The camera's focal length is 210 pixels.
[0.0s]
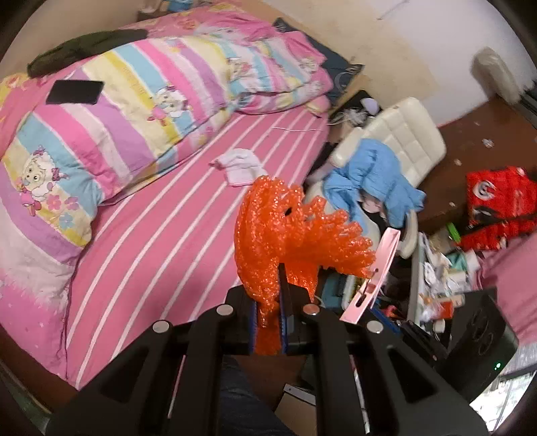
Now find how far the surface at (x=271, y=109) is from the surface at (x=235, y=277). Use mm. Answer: 723
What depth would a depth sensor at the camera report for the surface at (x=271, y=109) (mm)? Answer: 839
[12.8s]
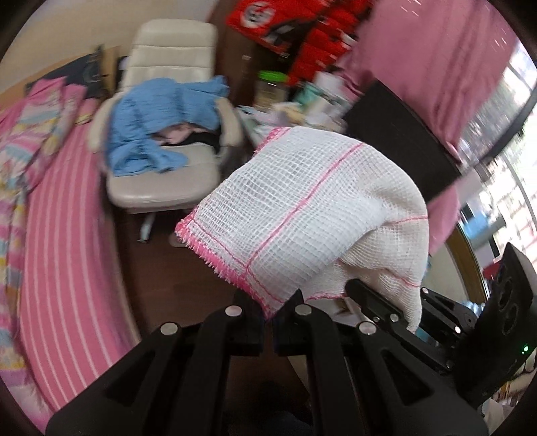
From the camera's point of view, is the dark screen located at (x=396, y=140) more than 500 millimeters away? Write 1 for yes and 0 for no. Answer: 1
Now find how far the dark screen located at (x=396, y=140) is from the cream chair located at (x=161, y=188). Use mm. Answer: 939
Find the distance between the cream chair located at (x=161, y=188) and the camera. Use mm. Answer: 750
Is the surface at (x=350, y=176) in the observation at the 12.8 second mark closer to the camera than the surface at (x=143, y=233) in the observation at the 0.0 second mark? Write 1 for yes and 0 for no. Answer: 1
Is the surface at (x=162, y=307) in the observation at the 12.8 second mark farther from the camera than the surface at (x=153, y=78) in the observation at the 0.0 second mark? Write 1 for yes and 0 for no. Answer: 1
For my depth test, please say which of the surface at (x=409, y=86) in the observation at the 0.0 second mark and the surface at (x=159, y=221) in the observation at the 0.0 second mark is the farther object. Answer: surface at (x=409, y=86) in the observation at the 0.0 second mark
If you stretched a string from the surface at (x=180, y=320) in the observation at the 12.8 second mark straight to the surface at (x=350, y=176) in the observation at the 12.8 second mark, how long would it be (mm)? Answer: 1096
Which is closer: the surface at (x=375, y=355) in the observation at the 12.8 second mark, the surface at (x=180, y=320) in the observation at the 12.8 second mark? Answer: surface at (x=375, y=355) in the observation at the 12.8 second mark
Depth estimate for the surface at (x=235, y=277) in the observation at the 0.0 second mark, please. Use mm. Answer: 558
